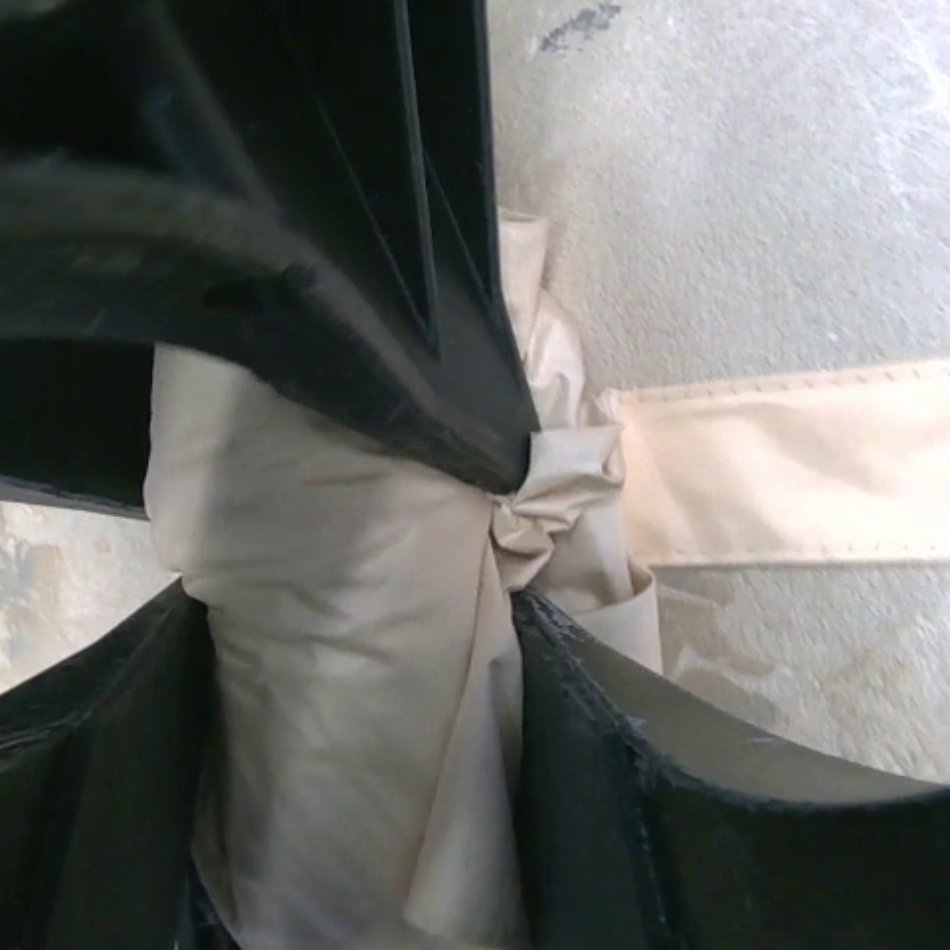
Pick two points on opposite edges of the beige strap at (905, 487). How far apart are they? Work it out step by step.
True span: about 2.9 cm
Edge pixels: (899, 364), (909, 562)
Span in the image = sqrt((909 - 899)^2 + (562 - 364)^2) = 198 px
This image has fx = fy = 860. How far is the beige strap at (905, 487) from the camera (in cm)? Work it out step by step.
Depth = focal length * true span / span in the image = 860 * 2.9 / 198 = 12.6 cm
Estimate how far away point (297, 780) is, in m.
0.118
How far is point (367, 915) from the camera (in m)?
0.119
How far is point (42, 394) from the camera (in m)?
0.127
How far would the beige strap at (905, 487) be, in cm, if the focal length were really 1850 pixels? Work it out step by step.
Depth = focal length * true span / span in the image = 1850 * 2.9 / 198 = 27.1 cm
